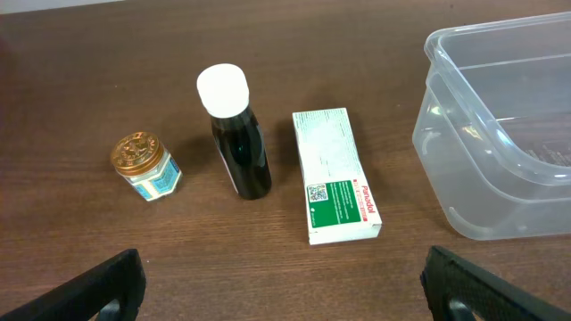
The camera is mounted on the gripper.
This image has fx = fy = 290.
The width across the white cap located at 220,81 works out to 2.9 cm.
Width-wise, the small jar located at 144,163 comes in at 3.7 cm.
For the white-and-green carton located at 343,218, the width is 4.5 cm.
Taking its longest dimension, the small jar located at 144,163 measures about 5.9 cm.
